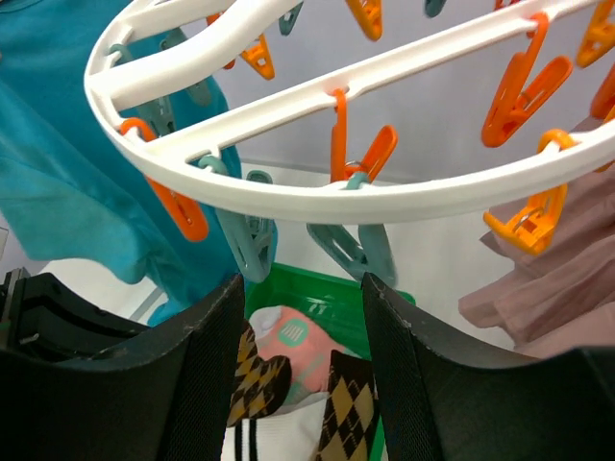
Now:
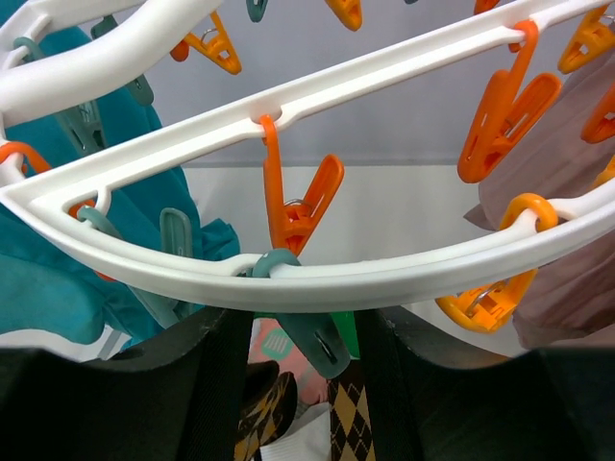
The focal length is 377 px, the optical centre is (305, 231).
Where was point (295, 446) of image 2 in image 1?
[288, 424]
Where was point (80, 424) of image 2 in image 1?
on the gripper
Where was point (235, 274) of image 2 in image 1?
moved
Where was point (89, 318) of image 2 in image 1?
[135, 261]
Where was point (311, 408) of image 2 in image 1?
[312, 395]
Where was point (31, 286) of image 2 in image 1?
[96, 223]
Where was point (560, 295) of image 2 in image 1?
[546, 308]
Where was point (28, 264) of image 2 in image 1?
[98, 203]
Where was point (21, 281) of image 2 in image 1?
[90, 217]
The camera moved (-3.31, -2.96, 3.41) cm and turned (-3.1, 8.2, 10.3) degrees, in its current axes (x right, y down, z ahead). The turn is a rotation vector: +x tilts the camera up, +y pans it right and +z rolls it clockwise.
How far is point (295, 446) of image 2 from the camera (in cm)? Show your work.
In image 1: (288, 424)
Lens distortion: small
With the camera's turn undone = (288, 424) rotated by (3.1, -8.2, -10.3) degrees = (267, 406)
Shift in y = 406 - 446 = -40 px
Pixels from centre = 406 - 231 = 175 px
Depth = (focal length * move down - pixels from centre * move ahead) / shift = (377 * (-2.96) - 175 * 3.41) / (-40) = (-1115.92 - 596.75) / (-40) = -1712.67 / (-40) = 42.8 cm
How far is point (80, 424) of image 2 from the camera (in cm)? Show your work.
In image 1: it moves with the camera, so can't triangulate
Estimated depth ~ 4.0 cm
